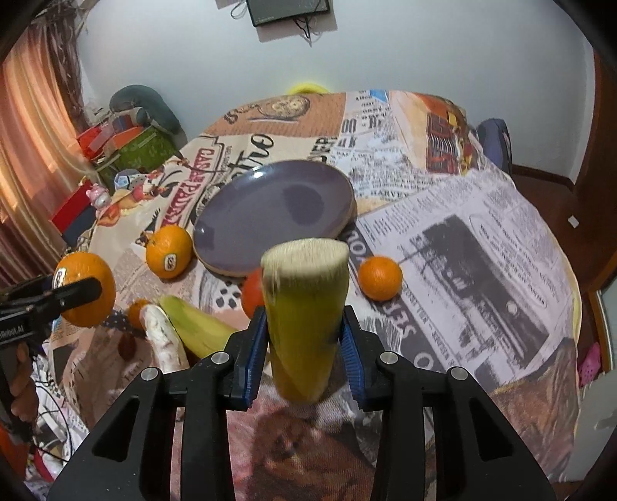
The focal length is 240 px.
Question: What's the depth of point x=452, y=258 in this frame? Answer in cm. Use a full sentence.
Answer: The image puts point x=452, y=258 at a depth of 19.6 cm.

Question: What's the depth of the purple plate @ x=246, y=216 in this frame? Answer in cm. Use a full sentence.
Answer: The image puts the purple plate @ x=246, y=216 at a depth of 28.6 cm.

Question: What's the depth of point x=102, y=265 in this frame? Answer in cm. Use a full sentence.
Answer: The image puts point x=102, y=265 at a depth of 14.9 cm.

